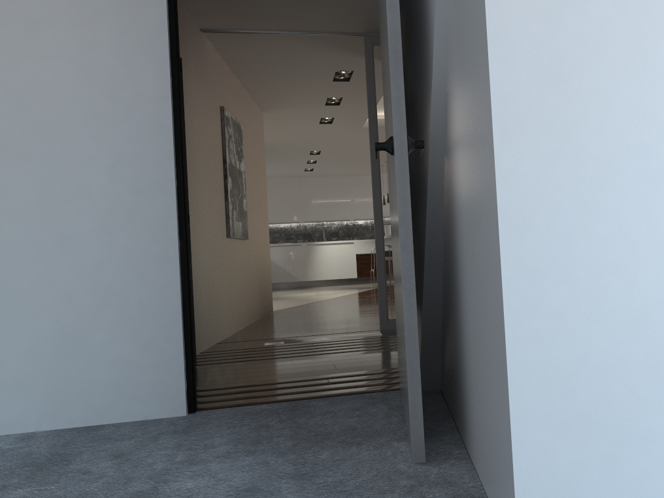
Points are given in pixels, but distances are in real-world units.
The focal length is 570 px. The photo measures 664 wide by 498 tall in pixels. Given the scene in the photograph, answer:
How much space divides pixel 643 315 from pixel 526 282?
0.80 ft

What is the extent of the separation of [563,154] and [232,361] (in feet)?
9.90

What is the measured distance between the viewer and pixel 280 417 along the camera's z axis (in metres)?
2.34

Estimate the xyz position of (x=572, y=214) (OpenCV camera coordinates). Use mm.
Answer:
(474, -69, 1091)

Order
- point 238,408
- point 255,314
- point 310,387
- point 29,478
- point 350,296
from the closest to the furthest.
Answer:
point 29,478, point 238,408, point 310,387, point 255,314, point 350,296

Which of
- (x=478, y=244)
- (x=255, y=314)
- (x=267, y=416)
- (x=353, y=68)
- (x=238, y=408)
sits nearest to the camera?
(x=478, y=244)

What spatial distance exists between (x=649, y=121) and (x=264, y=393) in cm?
216

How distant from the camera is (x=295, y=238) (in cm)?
1351

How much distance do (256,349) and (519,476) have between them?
3272mm

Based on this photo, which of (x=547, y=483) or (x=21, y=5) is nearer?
(x=547, y=483)

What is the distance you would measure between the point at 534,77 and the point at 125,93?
1.90 m

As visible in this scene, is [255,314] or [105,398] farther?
[255,314]

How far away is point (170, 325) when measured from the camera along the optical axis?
2.49m

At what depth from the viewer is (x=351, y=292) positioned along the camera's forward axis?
10184mm

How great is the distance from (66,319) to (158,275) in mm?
388

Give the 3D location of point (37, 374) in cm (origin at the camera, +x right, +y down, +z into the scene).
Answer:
(-117, 50, 244)

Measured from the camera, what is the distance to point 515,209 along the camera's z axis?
1.10 meters

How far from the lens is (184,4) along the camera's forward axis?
14.0ft

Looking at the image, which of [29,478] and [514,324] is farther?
[29,478]

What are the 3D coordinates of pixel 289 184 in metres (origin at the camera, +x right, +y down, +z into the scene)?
(-0.95, -1.46, 13.20)

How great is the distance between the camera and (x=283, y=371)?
330 centimetres

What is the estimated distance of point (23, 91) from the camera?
2.46 m

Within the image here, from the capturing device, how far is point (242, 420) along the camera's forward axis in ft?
7.67
